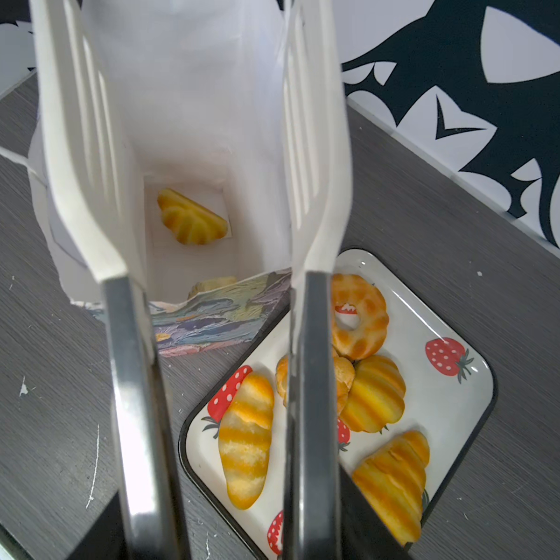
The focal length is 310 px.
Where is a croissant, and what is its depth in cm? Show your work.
Pixel: (245, 428)
Opposite edges: (218, 439), (271, 443)
Size in pixels = √((271 - 218)² + (443 - 439)²) = 53 px
Actual size ≈ 5.9 cm
Distance = focal length · actual size / size in pixels = 310 · 5.9 / 53 = 34.5 cm
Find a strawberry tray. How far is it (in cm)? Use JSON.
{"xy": [450, 397], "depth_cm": 40.4}
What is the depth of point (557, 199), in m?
0.43
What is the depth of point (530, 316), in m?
0.44
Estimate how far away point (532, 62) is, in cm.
35.9
